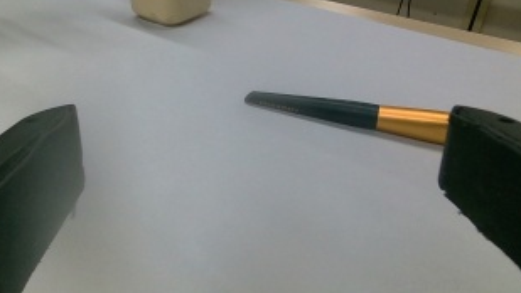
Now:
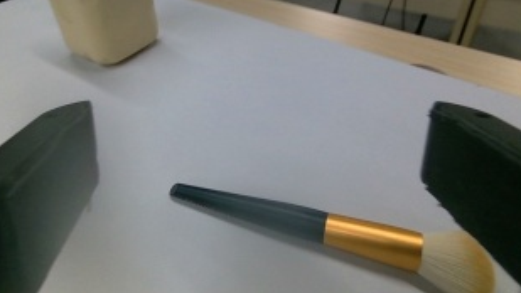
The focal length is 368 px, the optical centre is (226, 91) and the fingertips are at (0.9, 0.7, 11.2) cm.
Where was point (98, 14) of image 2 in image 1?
out of view
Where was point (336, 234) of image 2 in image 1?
[388, 118]
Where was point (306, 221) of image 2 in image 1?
[361, 110]
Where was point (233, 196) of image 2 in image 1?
[299, 97]
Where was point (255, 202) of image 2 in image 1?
[317, 100]
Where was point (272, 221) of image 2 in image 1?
[332, 112]
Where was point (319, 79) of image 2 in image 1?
[353, 40]
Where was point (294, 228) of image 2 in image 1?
[351, 115]
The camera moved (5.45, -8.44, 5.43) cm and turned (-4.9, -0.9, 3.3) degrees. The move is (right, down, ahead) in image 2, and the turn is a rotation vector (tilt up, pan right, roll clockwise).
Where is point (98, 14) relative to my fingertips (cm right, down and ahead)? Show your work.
Match in image 1: out of view, so can't triangulate
Depth by eye ~ 33.2 cm
Right of the camera = (x - centre x) * depth / focal length = (98 - 226) * 33.2 / 368 = -11.5 cm
Down from the camera = (y - centre y) * depth / focal length = (14 - 91) * 33.2 / 368 = -6.9 cm
Offset = (right, down, depth) - fingertips = (-11.5, -6.9, 33.2) - (0.9, 0.7, 11.2) = (-12.4, -7.6, 22.0) cm
Would closing now pinch that exact spot? no
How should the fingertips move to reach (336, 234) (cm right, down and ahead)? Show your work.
Match in image 1: (388, 118)
Lens distortion: small
Without the rotation = (388, 118) rotated by (4.9, 0.9, -3.3) degrees = (395, 77)
Shift in y = 77 - 234 = -157 px
Pixels from centre = 77 - 91 = -14 px
Depth = (focal length * move down - pixels from centre * move ahead) / shift = (368 * (-8.44) - (-14) * 5.43) / (-157) = (-3105.92 - (-76.02)) / (-157) = -3029.9 / (-157) = 19.3 cm
Right of the camera = (x - centre x) * depth / focal length = (336 - 226) * 19.3 / 368 = 5.8 cm
Down from the camera = (y - centre y) * depth / focal length = (234 - 91) * 19.3 / 368 = 7.5 cm
Offset = (right, down, depth) - fingertips = (5.8, 7.5, 19.3) - (0.9, 0.7, 11.2) = (4.9, 6.8, 8.1) cm
Would closing now pinch that exact spot? no
